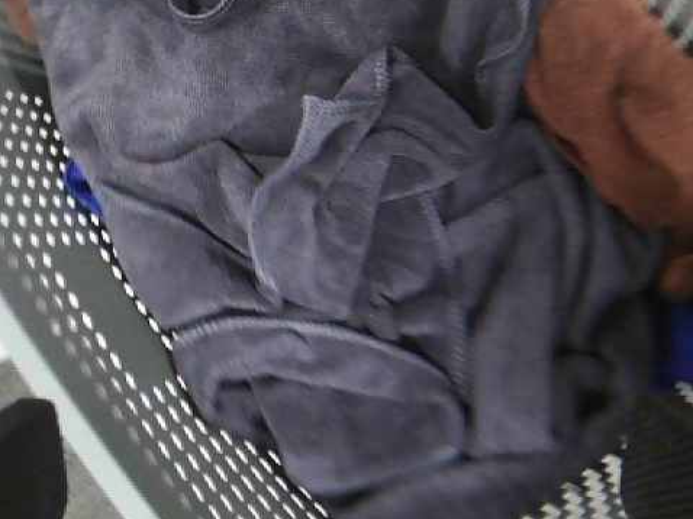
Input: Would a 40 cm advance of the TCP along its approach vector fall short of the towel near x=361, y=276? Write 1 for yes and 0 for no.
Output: 0
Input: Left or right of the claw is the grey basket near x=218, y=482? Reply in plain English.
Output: Should be left.
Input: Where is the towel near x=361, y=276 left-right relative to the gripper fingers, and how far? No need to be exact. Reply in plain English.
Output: Probably 1 cm right.
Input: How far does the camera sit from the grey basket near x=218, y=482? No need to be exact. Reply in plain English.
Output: It's roughly 29 cm from the lens.
